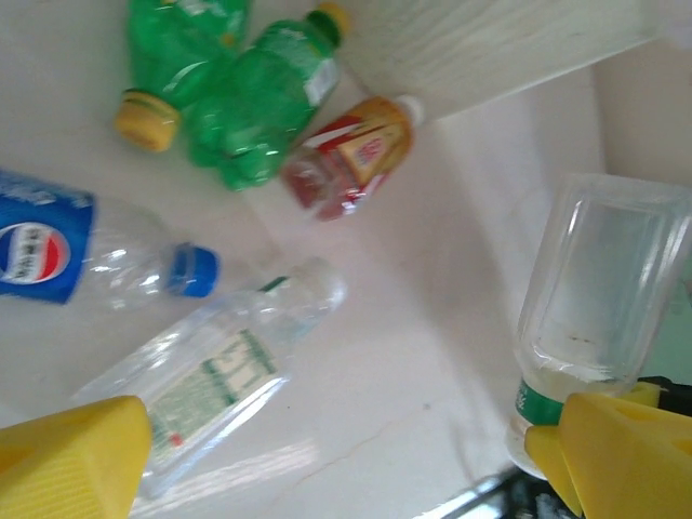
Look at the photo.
I'm trying to figure out if the blue-label bottle at (x=65, y=254) or the point at (x=573, y=386) is closer to the camera. Which? Reply in plain English.
Between the point at (x=573, y=386) and the blue-label bottle at (x=65, y=254), the nearer to the camera turns out to be the blue-label bottle at (x=65, y=254).

distance camera the point at (x=347, y=72)
I need it in mm. Reply in plain English.
Measured from the camera, the point at (x=347, y=72) is 368 mm away.

depth of the point at (x=526, y=319)
I need it in mm. Reply in plain English.
The range from the camera to the point at (x=526, y=319) is 232 mm.

